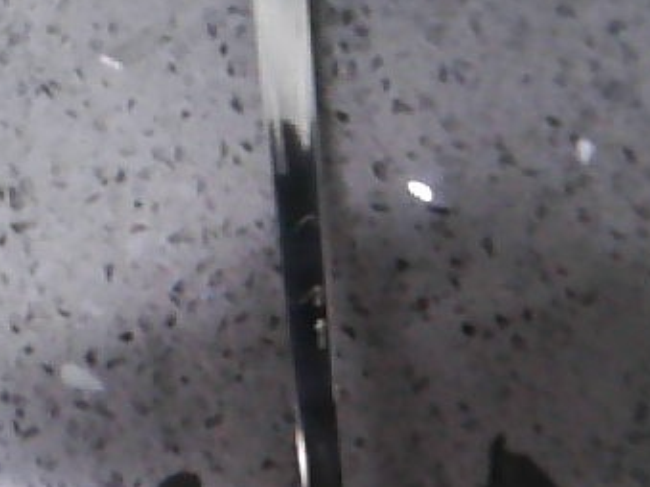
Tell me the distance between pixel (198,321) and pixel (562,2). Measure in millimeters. Looks like 76 millimeters.
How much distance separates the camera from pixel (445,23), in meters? Its depth is about 0.148 meters.
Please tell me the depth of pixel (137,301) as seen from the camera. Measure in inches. The depth is 5.8 inches.
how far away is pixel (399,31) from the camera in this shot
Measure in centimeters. I'd say 14.8 centimeters.
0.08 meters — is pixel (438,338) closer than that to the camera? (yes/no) no
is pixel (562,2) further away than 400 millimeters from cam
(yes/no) no
